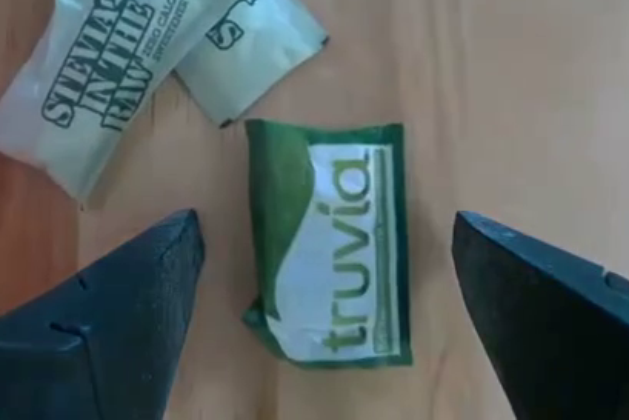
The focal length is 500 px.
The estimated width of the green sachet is 3.3 centimetres.
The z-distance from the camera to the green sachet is 10.6 centimetres.
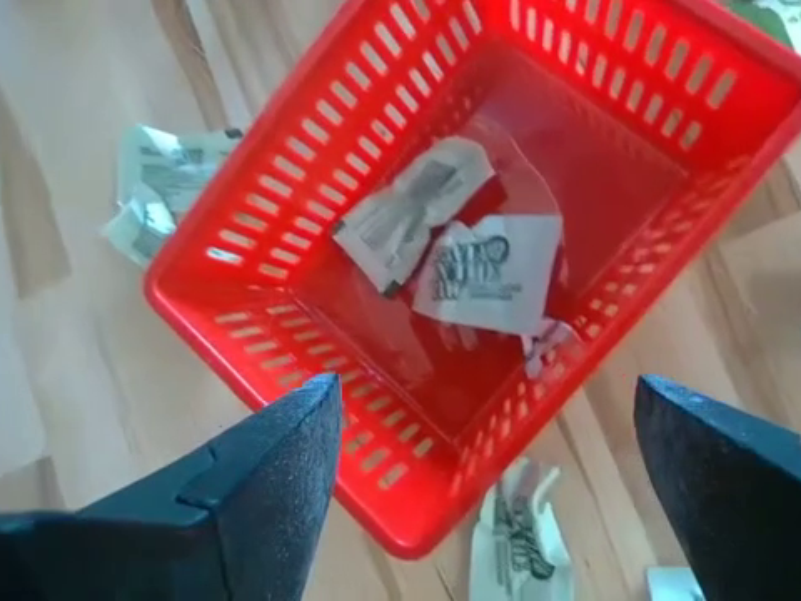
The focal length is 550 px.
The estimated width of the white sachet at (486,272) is 4.3 centimetres.
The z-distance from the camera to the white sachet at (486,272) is 18.3 centimetres.
